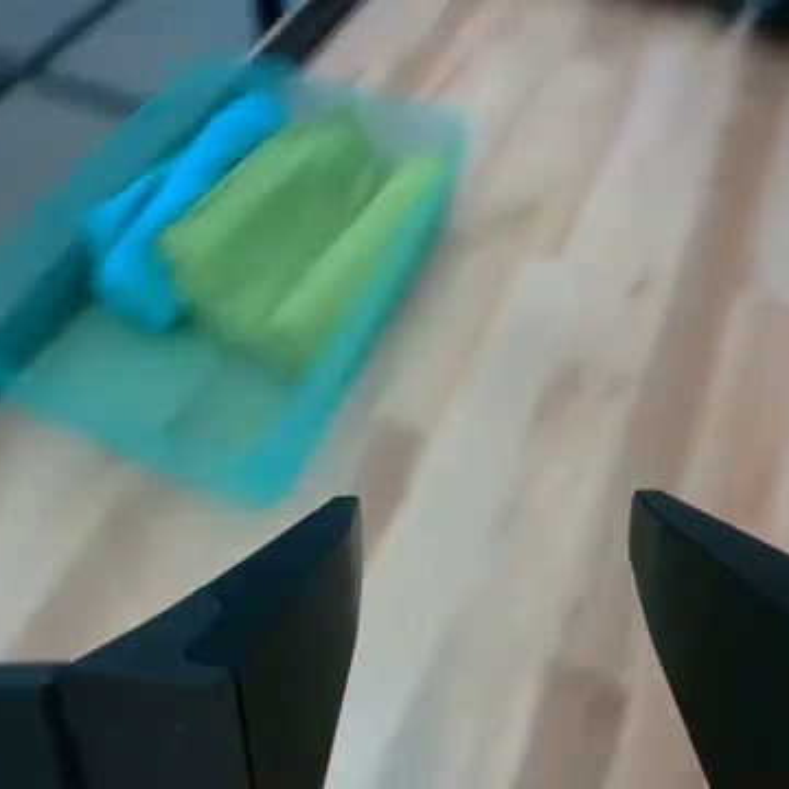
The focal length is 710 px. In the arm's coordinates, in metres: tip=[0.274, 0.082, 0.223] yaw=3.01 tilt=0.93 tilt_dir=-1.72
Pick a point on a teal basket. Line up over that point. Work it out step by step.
Teal basket: at (165, 395)
Spot straight below the gripper: (442, 741)
Gap right in the picture ≈ -0.150 m
Gap up in the picture ≈ 0.172 m
Picture right, in the arm's axes = (cos(yaw), sin(yaw)) = (cos(3.01), sin(3.01)) = (-0.991, 0.131)
Picture up, in the arm's axes = (-sin(yaw), cos(yaw)) = (-0.131, -0.991)
Move = gap right × picture right + gap up × picture up = -0.150 × (-0.991, 0.131) + 0.172 × (-0.131, -0.991) = (0.126, -0.190) m
Goal = tip + move = (0.274, 0.082) + (0.126, -0.190) = (0.400, -0.108) m
Distance to move = √(0.126² + (-0.190)²) = 0.228 m
Lined up before moving (within 0.02 m)? 0.228 ≥ 0.02, so no
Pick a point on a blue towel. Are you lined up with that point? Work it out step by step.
Blue towel: at (126, 222)
Spot straight below the gripper: (442, 741)
Gap right in the picture ≈ -0.175 m
Gap up in the picture ≈ 0.255 m
Picture right, in the arm's axes = (cos(yaw), sin(yaw)) = (cos(3.01), sin(3.01)) = (-0.991, 0.131)
Picture up, in the arm's axes = (-sin(yaw), cos(yaw)) = (-0.131, -0.991)
Move = gap right × picture right + gap up × picture up = -0.175 × (-0.991, 0.131) + 0.255 × (-0.131, -0.991) = (0.140, -0.276) m
Goal = tip + move = (0.274, 0.082) + (0.140, -0.276) = (0.414, -0.194) m
Distance to move = √(0.140² + (-0.276)²) = 0.309 m
Lined up (within 0.02 m)? 0.309 ≥ 0.02, so no
